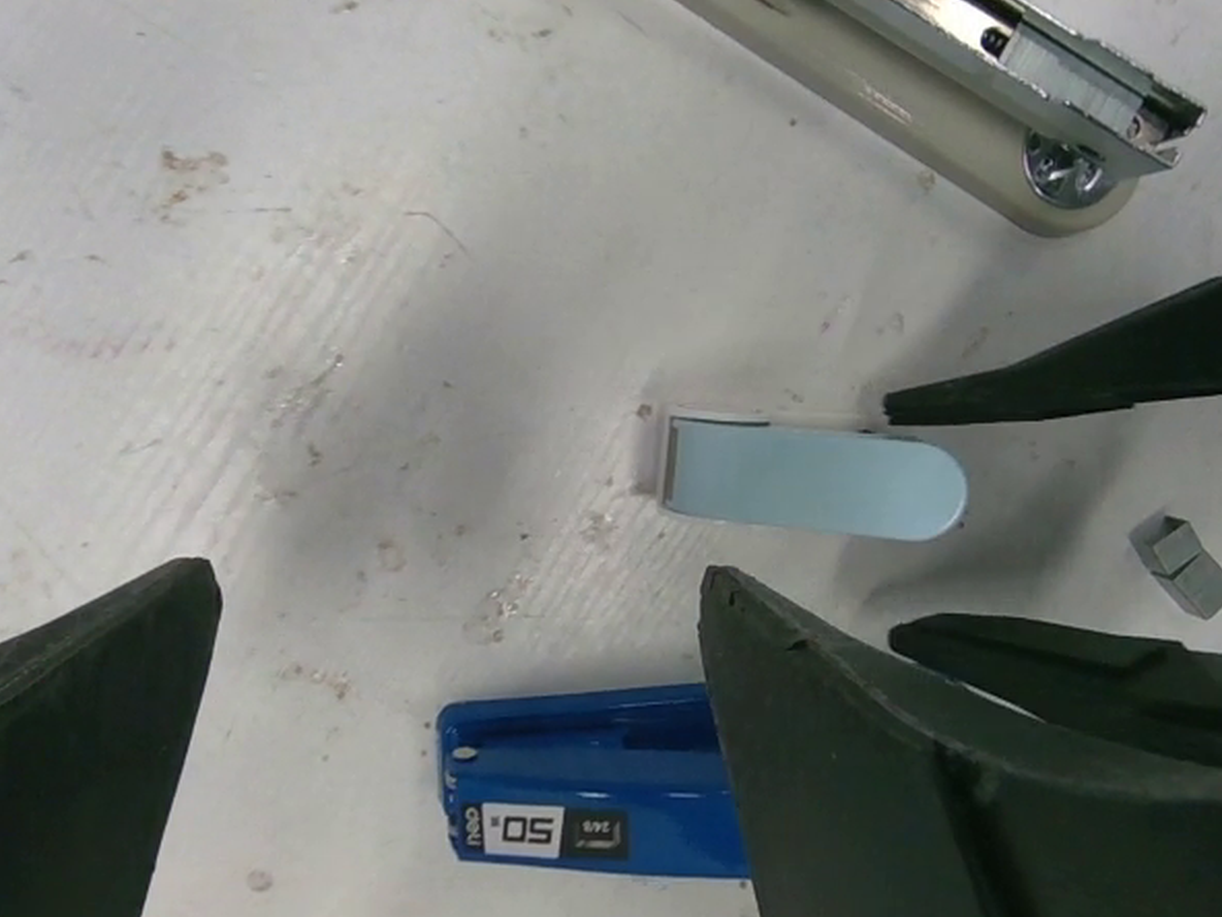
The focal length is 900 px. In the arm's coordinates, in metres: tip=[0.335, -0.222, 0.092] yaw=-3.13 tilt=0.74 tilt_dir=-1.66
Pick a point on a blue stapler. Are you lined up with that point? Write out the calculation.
Blue stapler: at (585, 777)
Spot straight below the gripper: (439, 495)
Gap right in the image ≈ 0.032 m
Gap up in the image ≈ -0.061 m
Image right, in the arm's axes = (cos(yaw), sin(yaw)) = (cos(-3.13), sin(-3.13)) = (-1.000, -0.012)
Image up, in the arm's axes = (-sin(yaw), cos(yaw)) = (0.012, -1.000)
Move = gap right × image right + gap up × image up = 0.032 × (-1.000, -0.012) + (-0.061) × (0.012, -1.000) = (-0.033, 0.061) m
Target = tip + move = (0.335, -0.222) + (-0.033, 0.061) = (0.302, -0.161) m
Distance to move = √((-0.033)² + 0.061²) = 0.069 m
Lined up (within 0.02 m)? 0.069 ≥ 0.02, so no
